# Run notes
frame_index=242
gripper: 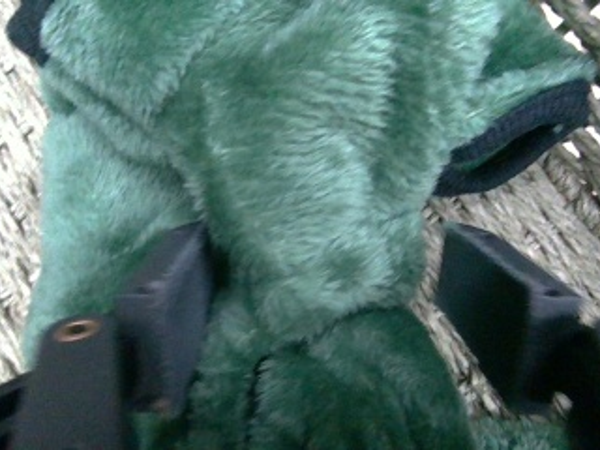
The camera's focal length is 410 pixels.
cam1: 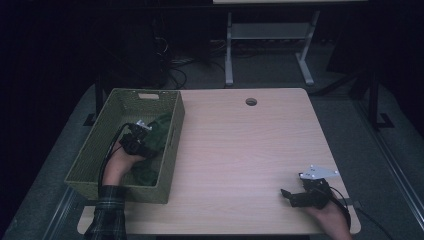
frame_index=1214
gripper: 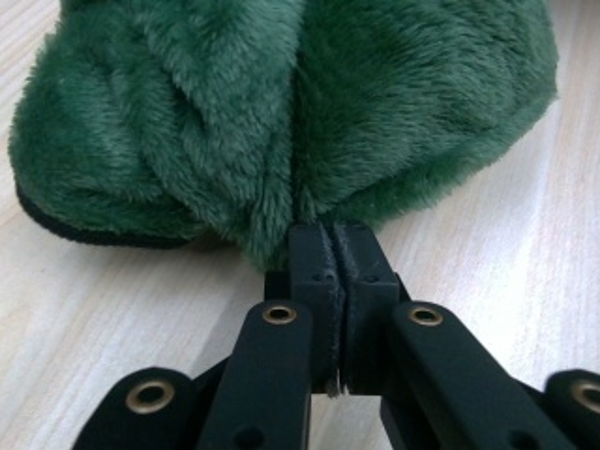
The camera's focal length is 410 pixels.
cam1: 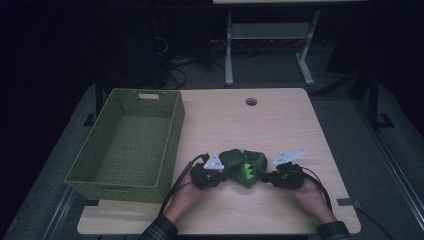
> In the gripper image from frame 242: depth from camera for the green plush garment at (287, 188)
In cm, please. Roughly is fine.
9 cm
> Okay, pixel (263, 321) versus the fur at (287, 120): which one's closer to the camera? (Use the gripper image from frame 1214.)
pixel (263, 321)
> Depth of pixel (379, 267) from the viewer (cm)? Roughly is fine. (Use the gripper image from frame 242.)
9 cm
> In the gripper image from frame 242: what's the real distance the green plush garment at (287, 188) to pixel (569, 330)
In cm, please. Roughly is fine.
6 cm
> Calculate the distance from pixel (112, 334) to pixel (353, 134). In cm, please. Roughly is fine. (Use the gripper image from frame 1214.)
9 cm
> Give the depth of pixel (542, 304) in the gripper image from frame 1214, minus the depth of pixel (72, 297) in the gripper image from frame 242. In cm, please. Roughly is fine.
3 cm
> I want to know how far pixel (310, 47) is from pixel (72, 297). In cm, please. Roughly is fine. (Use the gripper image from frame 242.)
8 cm
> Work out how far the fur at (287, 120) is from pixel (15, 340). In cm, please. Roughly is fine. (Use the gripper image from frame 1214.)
10 cm
